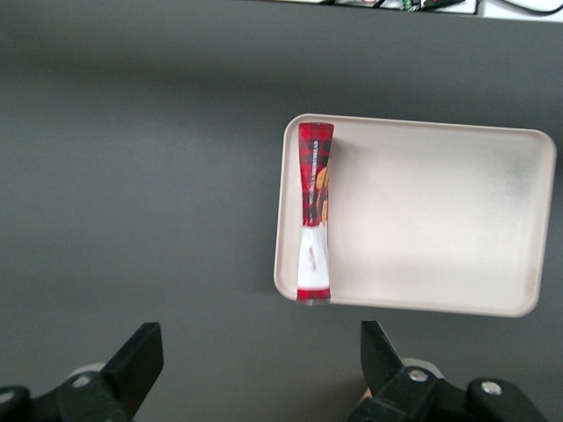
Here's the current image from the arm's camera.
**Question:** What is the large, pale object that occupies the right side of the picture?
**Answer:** It is a shallow rectangular tray with rounded corners.

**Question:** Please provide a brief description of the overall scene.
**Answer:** A pale rectangular tray rests on a plain dark grey surface, with a slim red, black and white packet lying along its left side. Two black gripper fingers enter from the bottom edge, and part of some electronic equipment and cables is visible at the top right.

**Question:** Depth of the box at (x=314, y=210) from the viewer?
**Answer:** 383 mm

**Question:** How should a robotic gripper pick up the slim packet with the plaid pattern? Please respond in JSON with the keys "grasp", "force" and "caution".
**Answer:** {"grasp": "Close the jaws across the narrow width of the packet, near its middle.", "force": "gentle", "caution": "Avoid squeezing hard, as the contents may be crushed or the wrapping may tear."}

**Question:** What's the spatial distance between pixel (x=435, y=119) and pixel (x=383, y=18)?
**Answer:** 155 mm

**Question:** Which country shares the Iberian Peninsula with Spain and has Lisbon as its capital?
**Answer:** The country is Portugal.

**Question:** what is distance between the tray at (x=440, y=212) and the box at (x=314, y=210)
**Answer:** 205 mm

